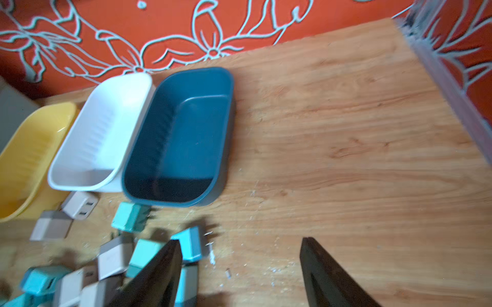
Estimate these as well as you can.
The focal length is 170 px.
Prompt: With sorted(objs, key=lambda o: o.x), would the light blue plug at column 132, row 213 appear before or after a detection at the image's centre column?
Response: before

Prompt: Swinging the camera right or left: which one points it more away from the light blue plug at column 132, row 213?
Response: right

